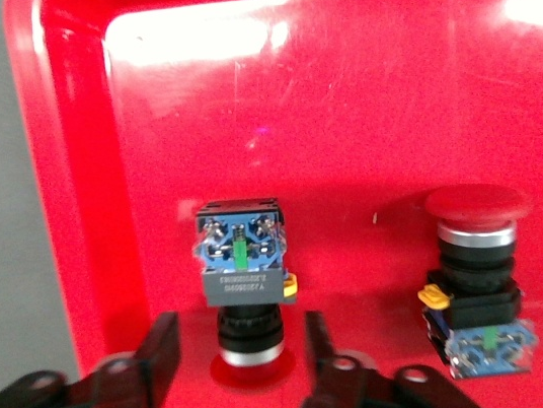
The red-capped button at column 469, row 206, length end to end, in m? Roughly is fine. 0.04
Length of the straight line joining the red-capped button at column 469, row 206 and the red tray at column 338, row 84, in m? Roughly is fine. 0.07
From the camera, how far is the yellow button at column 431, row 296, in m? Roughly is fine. 0.16
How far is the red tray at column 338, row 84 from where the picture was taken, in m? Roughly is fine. 0.17
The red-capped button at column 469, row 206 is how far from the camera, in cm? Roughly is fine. 16
